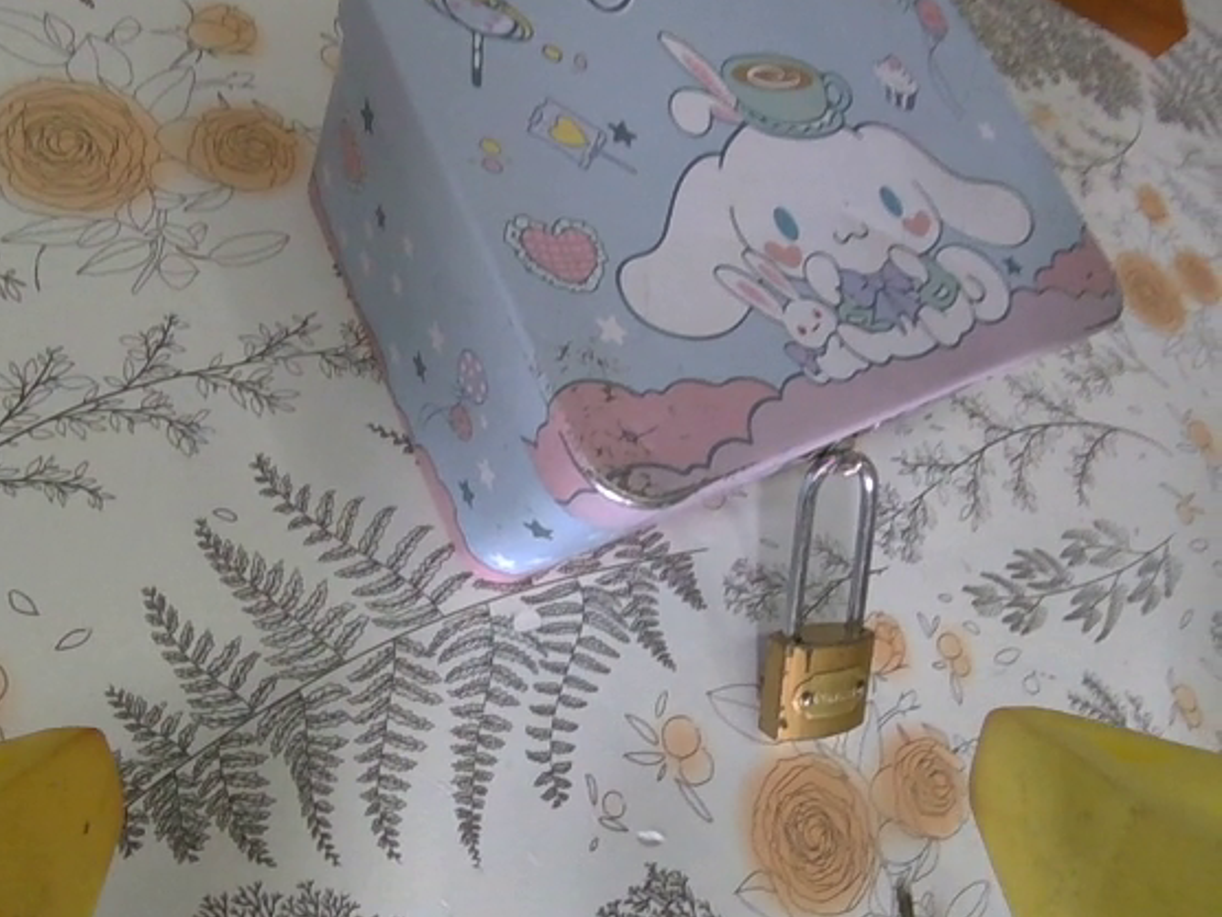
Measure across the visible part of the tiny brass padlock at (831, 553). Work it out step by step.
Actual size ≈ 7.2 cm
Edges: (808, 737), (844, 451)
Size in pixels = sqrt((844 - 808)^2 + (737 - 451)^2) = 288 px
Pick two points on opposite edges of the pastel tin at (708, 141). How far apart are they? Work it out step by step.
Actual size ≈ 18.3 cm
Edges: (352, 293), (967, 31)
Size in pixels = sqrt((967 - 352)^2 + (293 - 31)^2) = 668 px
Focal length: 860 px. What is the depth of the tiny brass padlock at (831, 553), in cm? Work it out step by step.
Distance from the camera = focal length * actual size / size in pixels = 860 * 7.2 / 288 = 21.5 cm
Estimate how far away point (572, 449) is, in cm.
14.3
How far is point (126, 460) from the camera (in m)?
0.19
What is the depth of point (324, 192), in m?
0.22
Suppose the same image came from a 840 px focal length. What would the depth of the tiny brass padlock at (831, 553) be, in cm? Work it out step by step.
Distance from the camera = focal length * actual size / size in pixels = 840 * 7.2 / 288 = 21.0 cm
